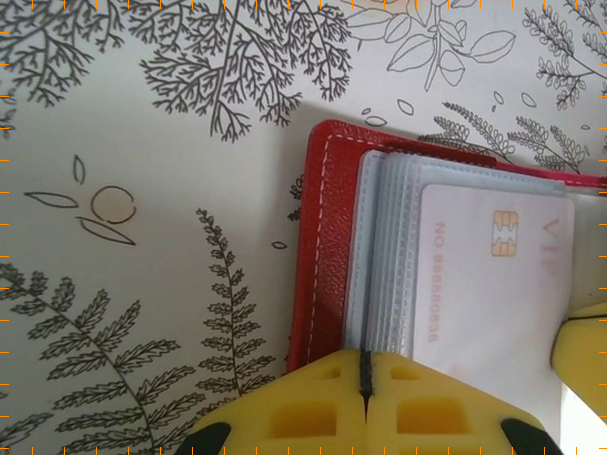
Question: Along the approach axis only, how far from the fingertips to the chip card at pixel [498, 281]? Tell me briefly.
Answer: Approx. 0.8 in.

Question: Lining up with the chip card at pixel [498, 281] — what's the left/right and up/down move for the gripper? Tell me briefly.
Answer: 1.3 in right and 0.4 in up.

